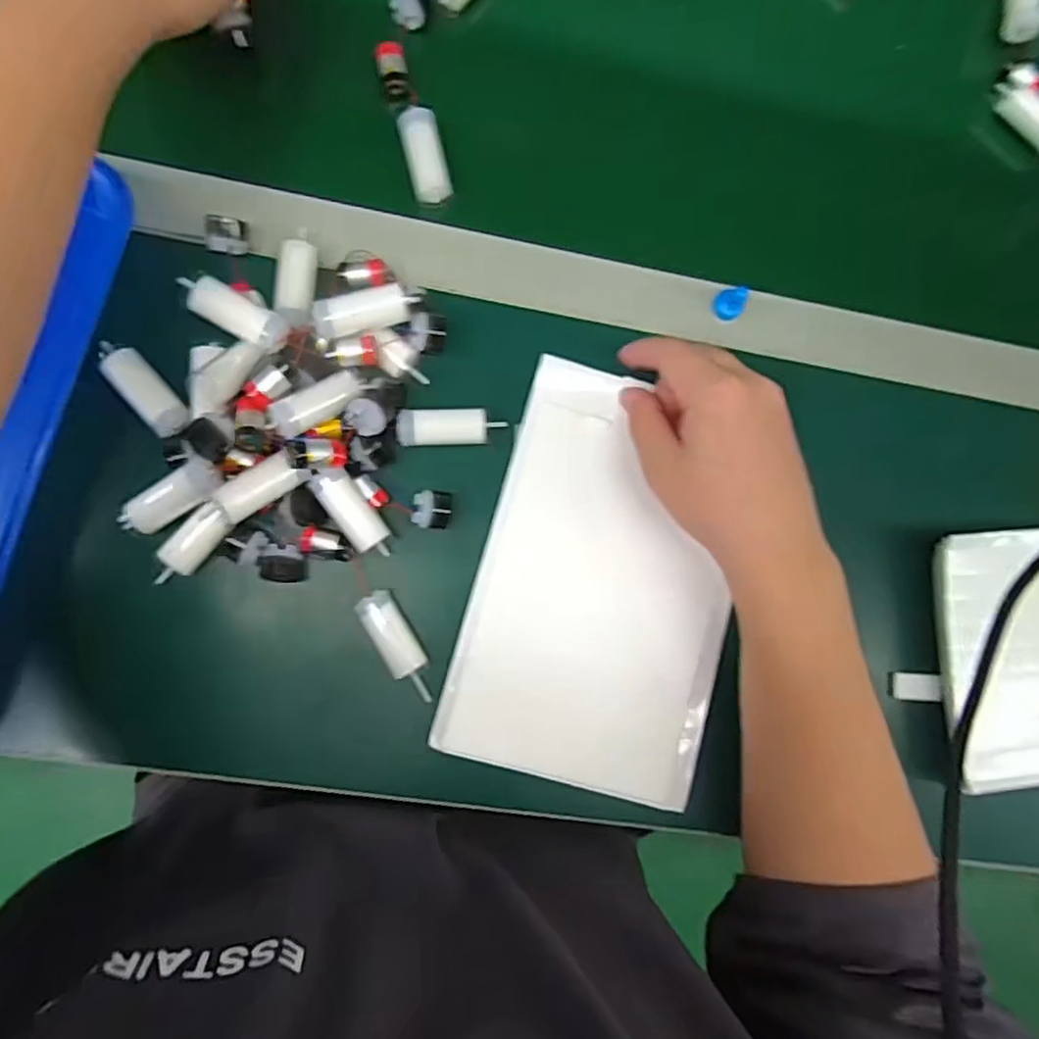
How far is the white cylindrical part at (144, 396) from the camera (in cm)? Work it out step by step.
Edges: (101, 343), (181, 431)
Real size ~ 6.5 cm
Apparent size = sqrt((181 - 101)**2 + (431 - 343)**2) = 119 px
Focal length ~ 670 px
Depth = focal length * real size / apparent size = 670 * 6.5 / 119 = 36.6 cm
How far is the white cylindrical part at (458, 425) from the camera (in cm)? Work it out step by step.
Edges: (396, 428), (507, 426)
Real size ~ 6.4 cm
Apparent size = sqrt((507 - 396)**2 + (428 - 426)**2) = 111 px
Depth = focal length * real size / apparent size = 670 * 6.4 / 111 = 38.6 cm
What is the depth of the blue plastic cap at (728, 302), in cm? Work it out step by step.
Edges: (711, 302), (748, 302)
Real size ~ 2.2 cm
Apparent size = 748 - 711 = 37 px
Depth = focal length * real size / apparent size = 670 * 2.2 / 37 = 39.8 cm
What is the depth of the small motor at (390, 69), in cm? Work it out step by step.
Edges: (385, 41), (400, 104)
Real size ~ 3.9 cm
Apparent size = sqrt((400 - 385)**2 + (104 - 41)**2) = 65 px
Depth = focal length * real size / apparent size = 670 * 3.9 / 65 = 40.2 cm
